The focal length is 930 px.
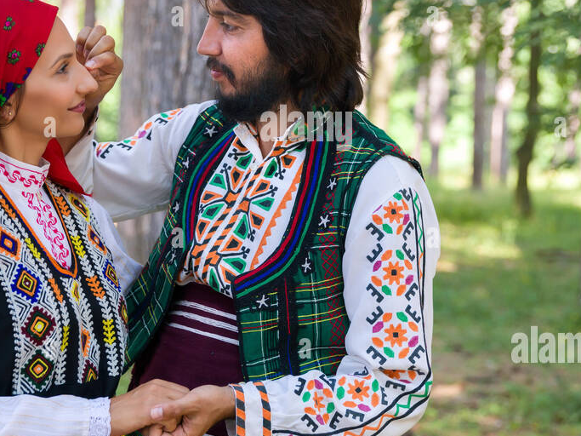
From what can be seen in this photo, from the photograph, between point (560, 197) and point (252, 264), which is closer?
point (252, 264)

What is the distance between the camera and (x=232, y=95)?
2.41m

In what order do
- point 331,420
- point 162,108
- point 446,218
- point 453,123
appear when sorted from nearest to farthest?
point 331,420 → point 162,108 → point 446,218 → point 453,123

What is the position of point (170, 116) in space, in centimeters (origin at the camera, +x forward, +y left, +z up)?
(282, 36, 31)

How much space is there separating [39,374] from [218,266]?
0.51 metres

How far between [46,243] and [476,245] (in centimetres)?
1311

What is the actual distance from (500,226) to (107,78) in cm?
1457

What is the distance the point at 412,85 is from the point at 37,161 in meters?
30.0

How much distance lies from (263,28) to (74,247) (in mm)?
716

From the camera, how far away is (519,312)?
10272mm

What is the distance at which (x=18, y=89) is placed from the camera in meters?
2.12

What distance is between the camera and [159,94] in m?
5.10

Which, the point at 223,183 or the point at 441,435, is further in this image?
the point at 441,435

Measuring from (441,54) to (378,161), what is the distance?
9.19 meters

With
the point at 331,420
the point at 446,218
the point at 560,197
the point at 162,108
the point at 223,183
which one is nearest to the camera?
the point at 331,420

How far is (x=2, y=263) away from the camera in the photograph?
1.99m

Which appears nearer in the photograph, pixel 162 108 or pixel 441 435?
pixel 162 108

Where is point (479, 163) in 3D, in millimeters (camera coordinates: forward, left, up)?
(22902, -4658, 1333)

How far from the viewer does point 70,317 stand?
2.13m

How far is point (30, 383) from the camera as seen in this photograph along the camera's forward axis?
2044 millimetres

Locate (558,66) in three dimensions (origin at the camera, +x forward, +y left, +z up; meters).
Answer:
(6.56, -1.91, 1.07)

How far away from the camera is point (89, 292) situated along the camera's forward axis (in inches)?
88.0

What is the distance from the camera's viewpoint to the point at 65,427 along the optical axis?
198cm
